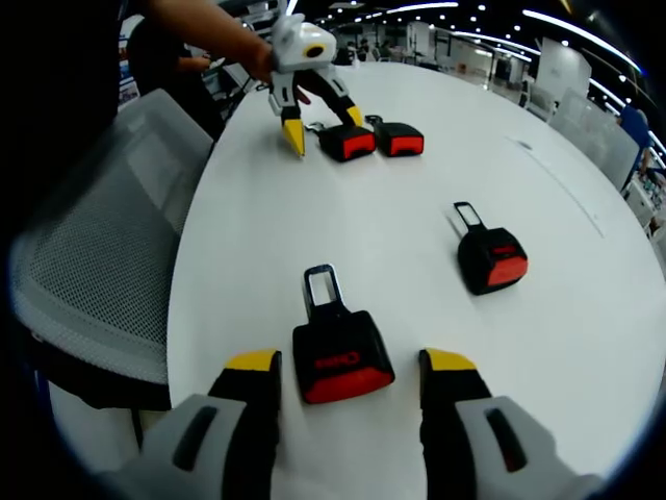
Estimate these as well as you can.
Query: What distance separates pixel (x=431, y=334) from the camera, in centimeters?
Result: 12.6 centimeters
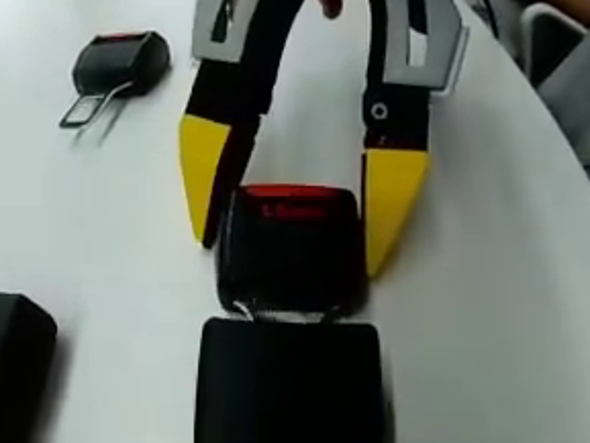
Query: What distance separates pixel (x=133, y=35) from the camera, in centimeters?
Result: 23.0 centimeters
